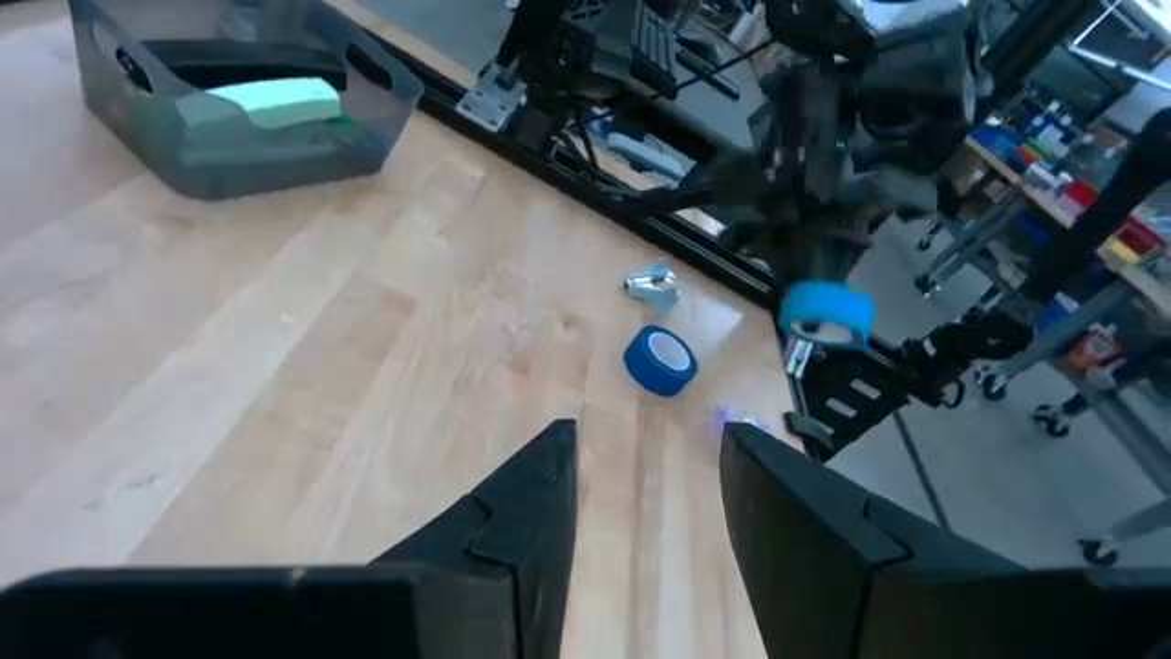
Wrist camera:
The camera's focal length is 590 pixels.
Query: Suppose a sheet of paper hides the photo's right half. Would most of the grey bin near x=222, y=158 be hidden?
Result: no
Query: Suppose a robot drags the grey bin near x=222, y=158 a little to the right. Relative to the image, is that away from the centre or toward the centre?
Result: toward the centre
